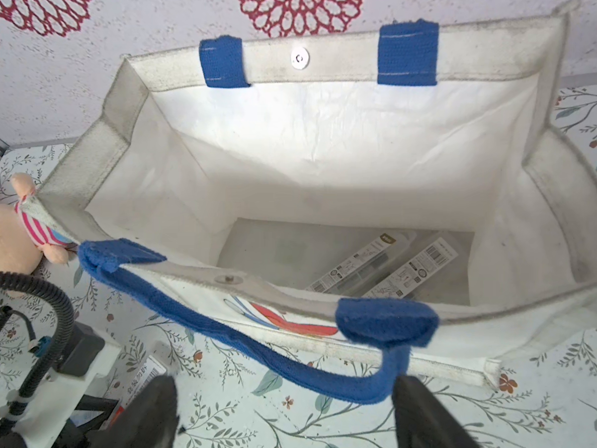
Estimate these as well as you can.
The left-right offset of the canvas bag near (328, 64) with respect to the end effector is 3 centimeters to the right.
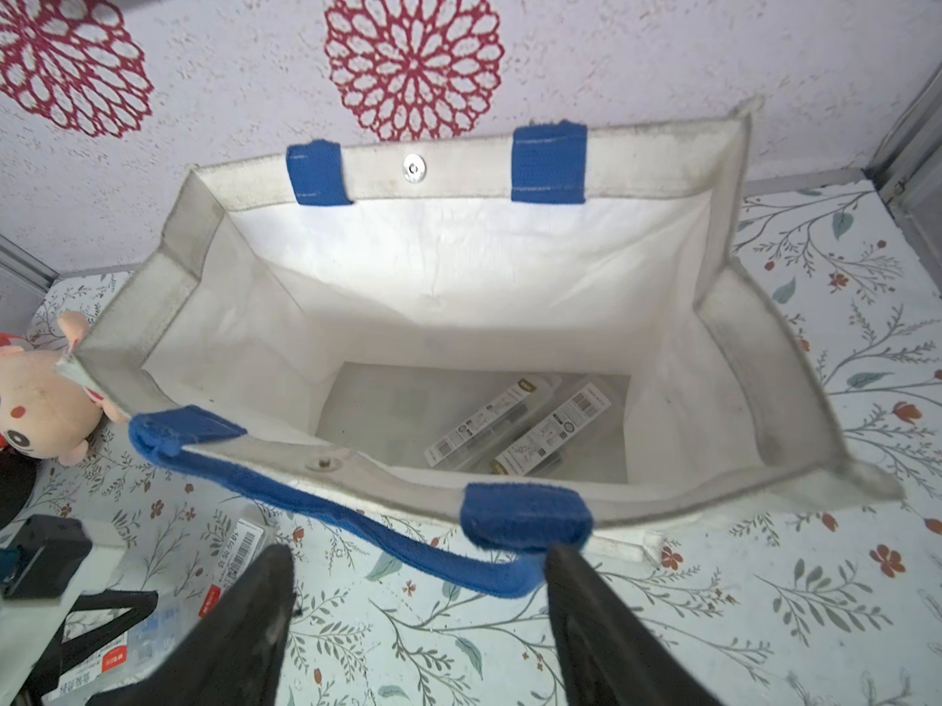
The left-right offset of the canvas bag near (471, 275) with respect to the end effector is 3 centimeters to the right.
